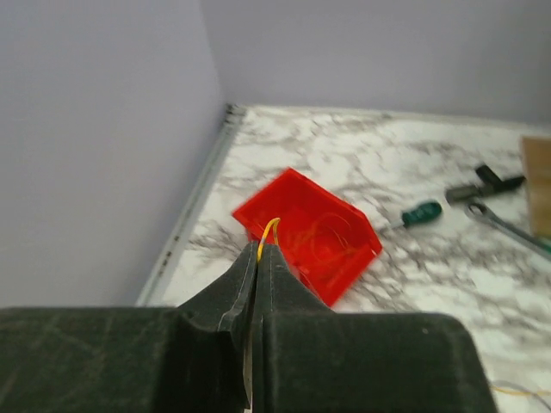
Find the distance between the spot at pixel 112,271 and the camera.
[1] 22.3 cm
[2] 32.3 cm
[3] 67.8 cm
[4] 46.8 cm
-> [4] 46.8 cm
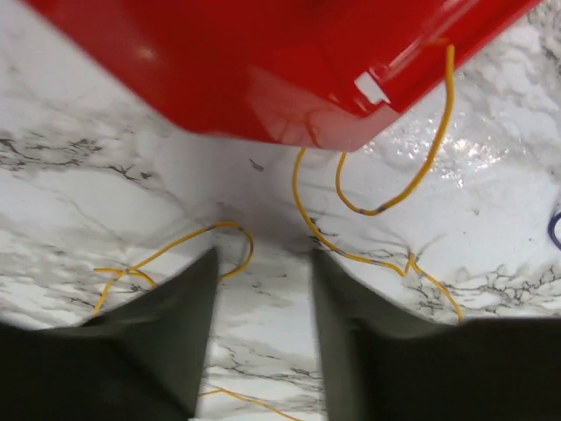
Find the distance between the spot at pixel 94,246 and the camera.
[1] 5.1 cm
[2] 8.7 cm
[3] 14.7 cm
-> [3] 14.7 cm
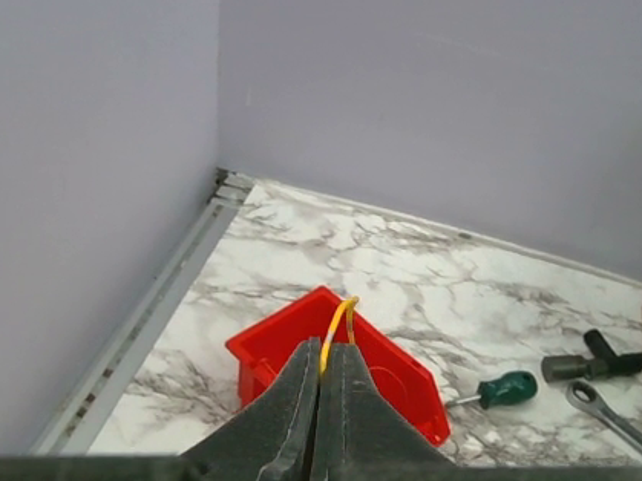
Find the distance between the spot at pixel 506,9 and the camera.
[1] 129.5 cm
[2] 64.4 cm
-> [2] 64.4 cm
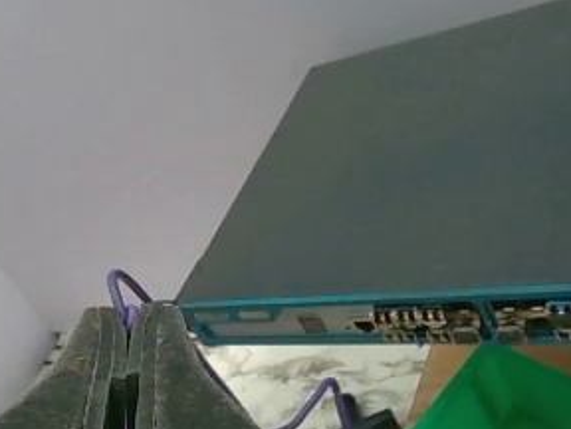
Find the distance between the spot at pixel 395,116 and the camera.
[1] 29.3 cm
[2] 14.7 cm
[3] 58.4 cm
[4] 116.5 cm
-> [3] 58.4 cm
